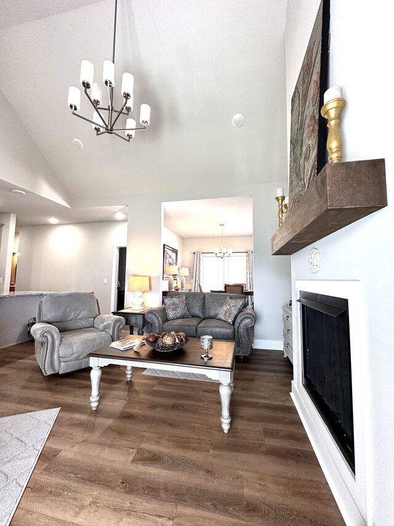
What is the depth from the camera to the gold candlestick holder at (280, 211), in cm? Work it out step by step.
Edges: (277, 196), (280, 226)
Physical span across the line of sight ≈ 30.0 cm
Apparent span = sqrt((280 - 277)^2 + (226 - 196)^2) = 30 px
Focal length ≈ 220 px
Depth = focal length * physical span / apparent span = 220 * 30.0 / 30 = 220.0 cm
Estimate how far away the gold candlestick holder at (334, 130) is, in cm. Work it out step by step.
Edges: (333, 99), (329, 162)
Physical span across the line of sight ≈ 29.6 cm
Apparent span = sqrt((333 - 329)^2 + (162 - 99)^2) = 63 px
Depth = focal length * physical span / apparent span = 220 * 29.6 / 63 = 103.4 cm
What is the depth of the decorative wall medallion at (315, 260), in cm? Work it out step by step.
Edges: (314, 247), (314, 274)
Physical span across the line of sight ≈ 19.2 cm
Apparent span = 274 - 247 = 27 px
Depth = focal length * physical span / apparent span = 220 * 19.2 / 27 = 156.4 cm
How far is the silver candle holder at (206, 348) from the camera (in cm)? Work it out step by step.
Edges: (206, 335), (206, 360)
Physical span across the line of sight ≈ 23.3 cm
Apparent span = 360 - 335 = 25 px
Depth = focal length * physical span / apparent span = 220 * 23.3 / 25 = 205.0 cm
